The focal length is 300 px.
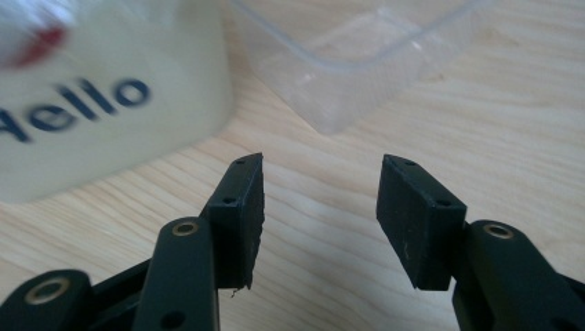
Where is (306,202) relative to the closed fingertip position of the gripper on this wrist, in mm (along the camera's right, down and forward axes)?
(-1, 12, 41)

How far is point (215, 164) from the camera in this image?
16.7 centimetres

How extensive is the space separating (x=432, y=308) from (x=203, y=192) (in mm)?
119

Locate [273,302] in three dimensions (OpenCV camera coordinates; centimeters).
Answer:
(-0.8, 5.8, 12.6)

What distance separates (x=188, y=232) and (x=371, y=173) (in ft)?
0.381

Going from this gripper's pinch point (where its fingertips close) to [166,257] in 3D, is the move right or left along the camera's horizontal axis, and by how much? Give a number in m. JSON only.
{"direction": "left", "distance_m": 0.034}

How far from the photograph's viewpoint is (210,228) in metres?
0.070

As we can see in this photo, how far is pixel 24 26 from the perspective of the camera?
0.095m

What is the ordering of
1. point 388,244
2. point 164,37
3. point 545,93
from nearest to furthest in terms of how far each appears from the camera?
point 164,37 < point 388,244 < point 545,93

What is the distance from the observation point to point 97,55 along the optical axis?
112 millimetres

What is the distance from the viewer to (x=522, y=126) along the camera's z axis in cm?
18.0

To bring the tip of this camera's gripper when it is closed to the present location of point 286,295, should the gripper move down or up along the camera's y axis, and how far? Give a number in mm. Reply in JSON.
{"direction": "down", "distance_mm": 49}

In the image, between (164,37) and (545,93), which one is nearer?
(164,37)

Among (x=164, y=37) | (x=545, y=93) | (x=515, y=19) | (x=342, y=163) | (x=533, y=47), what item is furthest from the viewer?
(x=515, y=19)

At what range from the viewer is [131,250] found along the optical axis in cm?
14.0

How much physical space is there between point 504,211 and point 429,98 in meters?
0.082

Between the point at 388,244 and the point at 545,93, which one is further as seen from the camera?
the point at 545,93

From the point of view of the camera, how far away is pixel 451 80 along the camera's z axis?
8.03 inches

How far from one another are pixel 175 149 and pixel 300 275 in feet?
0.320

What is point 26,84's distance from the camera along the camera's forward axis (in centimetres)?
10.8

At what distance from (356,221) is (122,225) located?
11.5 centimetres

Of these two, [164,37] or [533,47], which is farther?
[533,47]

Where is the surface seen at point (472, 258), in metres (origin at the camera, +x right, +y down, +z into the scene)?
(0.039, 0.020, 0.064)

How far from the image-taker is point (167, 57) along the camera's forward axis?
0.125 m

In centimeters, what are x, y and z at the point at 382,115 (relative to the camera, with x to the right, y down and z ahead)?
(5.6, -3.1, 18.6)

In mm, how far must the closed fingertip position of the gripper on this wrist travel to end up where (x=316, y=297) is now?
52

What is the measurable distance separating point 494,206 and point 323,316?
4.00 inches
